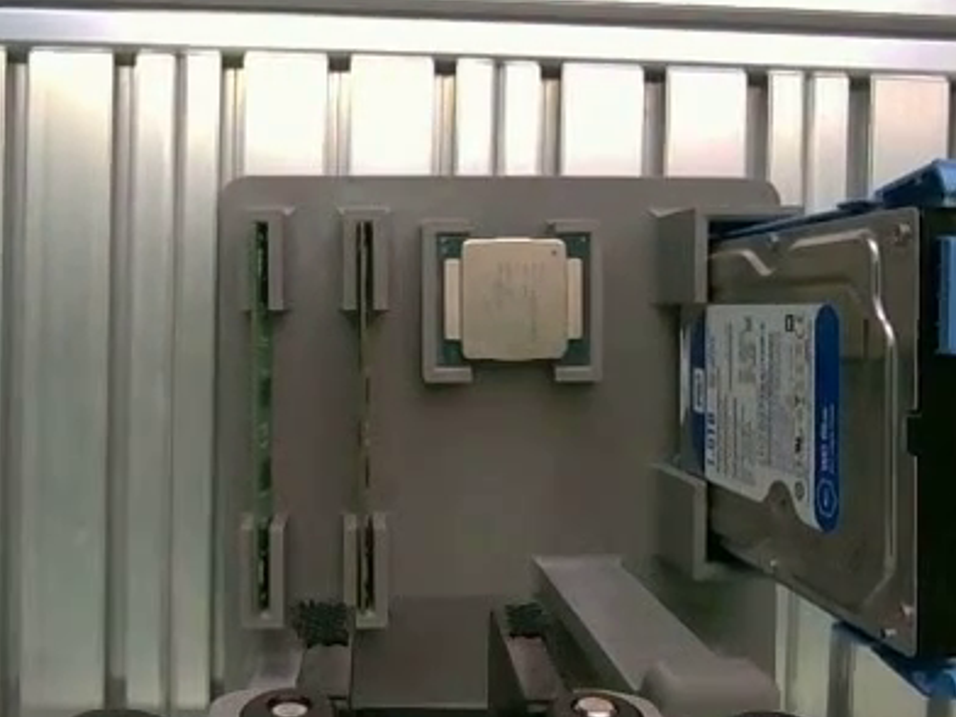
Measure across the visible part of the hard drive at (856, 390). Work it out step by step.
Physical size ≈ 10.2 cm
Edge pixels: (856, 210), (856, 627)
Size in the image = 627 - 210 = 417 px
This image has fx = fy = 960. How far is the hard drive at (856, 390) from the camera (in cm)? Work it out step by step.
Depth = focal length × physical size / size in the image = 960 × 10.2 / 417 = 23.5 cm
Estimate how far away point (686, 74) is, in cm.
36.5
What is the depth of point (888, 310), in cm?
21.9
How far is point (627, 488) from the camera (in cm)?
35.9
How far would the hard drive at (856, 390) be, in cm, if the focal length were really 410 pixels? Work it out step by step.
Depth = focal length × physical size / size in the image = 410 × 10.2 / 417 = 10.0 cm
